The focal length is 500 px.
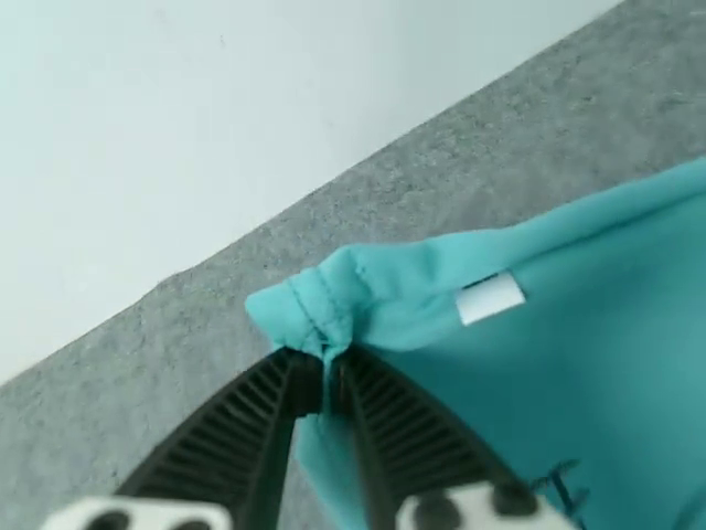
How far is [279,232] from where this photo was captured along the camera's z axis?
1.213 ft

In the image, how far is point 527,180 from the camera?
12.07 inches

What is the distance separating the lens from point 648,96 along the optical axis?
303 millimetres

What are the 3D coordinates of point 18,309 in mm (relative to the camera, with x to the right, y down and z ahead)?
(-242, 32, 362)

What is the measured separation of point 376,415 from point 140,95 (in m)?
0.255

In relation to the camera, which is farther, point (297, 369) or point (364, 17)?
point (364, 17)

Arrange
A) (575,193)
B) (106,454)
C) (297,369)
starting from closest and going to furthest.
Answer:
(297,369), (575,193), (106,454)

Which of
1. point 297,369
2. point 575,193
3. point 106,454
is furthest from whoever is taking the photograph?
point 106,454

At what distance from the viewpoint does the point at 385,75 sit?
0.329 meters

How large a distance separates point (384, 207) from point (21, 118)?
21.7cm

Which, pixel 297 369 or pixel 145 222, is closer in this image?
pixel 297 369

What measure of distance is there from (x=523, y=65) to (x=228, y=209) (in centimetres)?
23.5

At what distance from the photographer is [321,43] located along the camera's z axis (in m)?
0.299

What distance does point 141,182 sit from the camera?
32.3 centimetres

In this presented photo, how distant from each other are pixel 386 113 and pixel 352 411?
0.918ft

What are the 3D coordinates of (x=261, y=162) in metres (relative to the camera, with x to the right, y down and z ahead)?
(-0.062, -0.071, 0.344)

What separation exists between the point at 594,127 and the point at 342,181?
0.170 meters

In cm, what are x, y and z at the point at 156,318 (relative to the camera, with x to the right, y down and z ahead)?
(-14.7, 4.0, 37.5)

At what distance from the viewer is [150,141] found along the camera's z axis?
1.001 feet

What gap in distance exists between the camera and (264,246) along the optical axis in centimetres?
36.8

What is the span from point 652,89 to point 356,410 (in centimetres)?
30.4

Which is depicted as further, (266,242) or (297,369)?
(266,242)

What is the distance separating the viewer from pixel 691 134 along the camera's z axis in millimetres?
279
